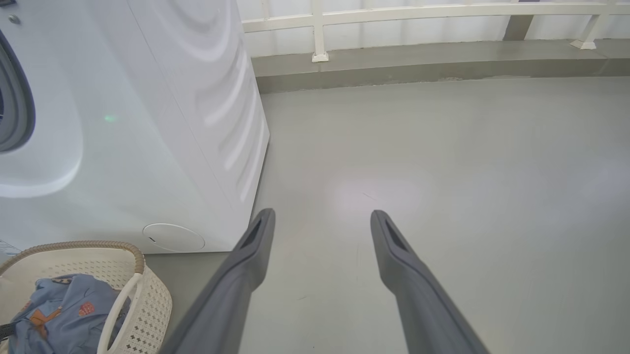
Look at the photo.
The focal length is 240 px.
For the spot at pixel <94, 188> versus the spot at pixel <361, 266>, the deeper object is the spot at pixel <361, 266>.
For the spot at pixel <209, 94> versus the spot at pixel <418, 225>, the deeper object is the spot at pixel <418, 225>.
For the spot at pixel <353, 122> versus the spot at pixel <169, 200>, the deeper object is the spot at pixel <353, 122>.
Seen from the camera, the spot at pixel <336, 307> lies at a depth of 39.6cm.
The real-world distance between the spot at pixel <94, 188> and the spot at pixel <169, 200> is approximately 10.4cm.
